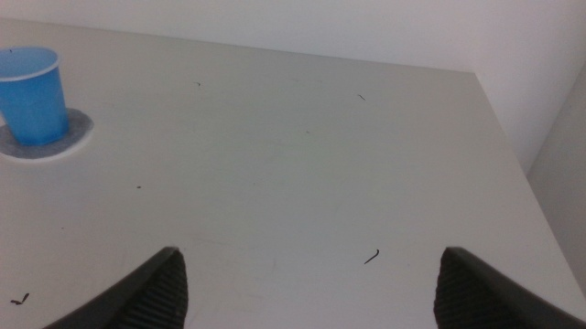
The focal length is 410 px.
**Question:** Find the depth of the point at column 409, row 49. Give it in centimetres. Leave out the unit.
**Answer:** 59.8

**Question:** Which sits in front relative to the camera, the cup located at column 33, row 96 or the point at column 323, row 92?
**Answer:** cup located at column 33, row 96

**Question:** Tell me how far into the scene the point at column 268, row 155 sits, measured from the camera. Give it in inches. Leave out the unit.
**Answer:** 16.4

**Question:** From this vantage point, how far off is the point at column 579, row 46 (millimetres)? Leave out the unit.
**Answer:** 573

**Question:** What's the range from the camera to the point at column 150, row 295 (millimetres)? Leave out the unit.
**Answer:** 89

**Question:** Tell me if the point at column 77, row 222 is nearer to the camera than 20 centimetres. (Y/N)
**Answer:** N

